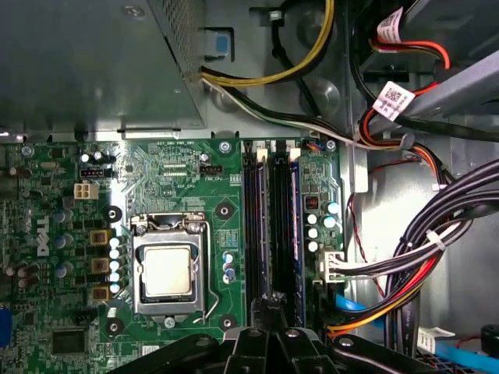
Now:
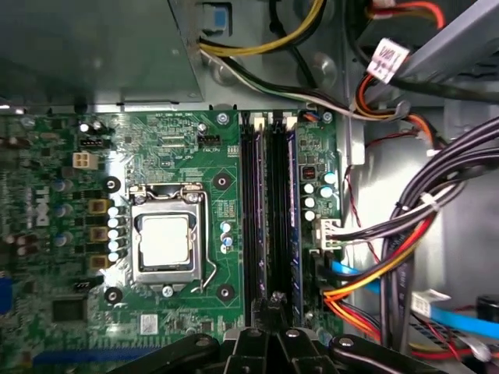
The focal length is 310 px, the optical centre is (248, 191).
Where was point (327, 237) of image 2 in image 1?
[330, 270]
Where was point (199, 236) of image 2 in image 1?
[201, 267]
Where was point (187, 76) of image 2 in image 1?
[189, 110]
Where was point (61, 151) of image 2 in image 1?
[62, 180]
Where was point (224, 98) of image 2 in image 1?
[226, 124]
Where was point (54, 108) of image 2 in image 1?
[54, 135]
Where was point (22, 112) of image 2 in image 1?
[22, 140]
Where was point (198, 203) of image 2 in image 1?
[200, 233]
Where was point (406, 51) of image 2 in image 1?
[413, 95]
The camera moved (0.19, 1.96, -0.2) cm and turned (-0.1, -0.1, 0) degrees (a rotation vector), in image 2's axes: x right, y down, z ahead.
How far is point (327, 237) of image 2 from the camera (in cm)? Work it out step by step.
Same point in image 1: (330, 270)
Lens distortion: small
Corrected for the turn = (330, 270) rotated by (0.1, 0.1, 0) degrees = (331, 269)
Shift in y = 269 - 237 = 32 px
Pixels from centre = 269 - 191 = 78 px
Depth = (focal length * move down - pixels from centre * move ahead) / shift = (310 * 1.96 - 78 * (-0.2)) / 32 = (607.6 - (-15.6)) / 32 = 623.2 / 32 = 19.5 cm
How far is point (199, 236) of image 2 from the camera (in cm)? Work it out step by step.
Same point in image 1: (201, 267)
Lens distortion: small
Corrected for the turn = (201, 267) rotated by (0.1, 0.1, 0) degrees = (202, 266)
Shift in y = 266 - 236 = 30 px
Pixels from centre = 266 - 191 = 75 px
Depth = (focal length * move down - pixels from centre * move ahead) / shift = (310 * 1.96 - 75 * (-0.2)) / 30 = (607.6 - (-15)) / 30 = 622.6 / 30 = 20.8 cm
